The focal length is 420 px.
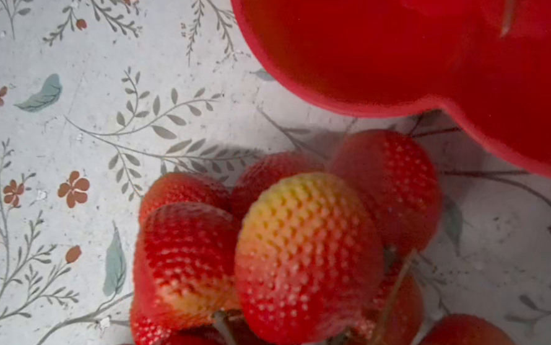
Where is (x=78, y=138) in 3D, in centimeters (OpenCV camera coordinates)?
(-9.5, -1.4, 21.4)

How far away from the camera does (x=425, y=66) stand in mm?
153

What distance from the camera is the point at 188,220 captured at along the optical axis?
11.7 centimetres

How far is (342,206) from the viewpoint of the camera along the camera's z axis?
0.094 meters

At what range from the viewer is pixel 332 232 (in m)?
0.091

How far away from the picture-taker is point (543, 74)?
14.8 cm

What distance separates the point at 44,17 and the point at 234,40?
10.5cm

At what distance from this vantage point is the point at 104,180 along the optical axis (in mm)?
205

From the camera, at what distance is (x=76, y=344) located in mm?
194

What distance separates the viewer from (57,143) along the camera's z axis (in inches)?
8.54

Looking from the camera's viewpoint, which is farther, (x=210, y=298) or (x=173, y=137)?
(x=173, y=137)

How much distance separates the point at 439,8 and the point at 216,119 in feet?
0.334

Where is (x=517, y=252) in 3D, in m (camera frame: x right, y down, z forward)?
(0.090, 0.028, 0.147)

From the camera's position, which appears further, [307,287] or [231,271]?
[231,271]

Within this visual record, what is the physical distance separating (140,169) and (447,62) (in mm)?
138

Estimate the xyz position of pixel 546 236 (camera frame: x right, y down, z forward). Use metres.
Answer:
(0.100, 0.022, 0.146)

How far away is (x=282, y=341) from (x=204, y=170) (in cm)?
10.9

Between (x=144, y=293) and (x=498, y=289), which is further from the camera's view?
(x=498, y=289)

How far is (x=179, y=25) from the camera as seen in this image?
208 millimetres

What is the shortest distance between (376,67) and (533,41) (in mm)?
63

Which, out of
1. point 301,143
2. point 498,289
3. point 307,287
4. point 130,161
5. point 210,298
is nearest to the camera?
point 307,287

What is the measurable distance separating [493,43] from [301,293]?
12.7 centimetres

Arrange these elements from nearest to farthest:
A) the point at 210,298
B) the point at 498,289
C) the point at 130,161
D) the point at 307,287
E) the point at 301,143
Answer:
1. the point at 307,287
2. the point at 210,298
3. the point at 498,289
4. the point at 301,143
5. the point at 130,161
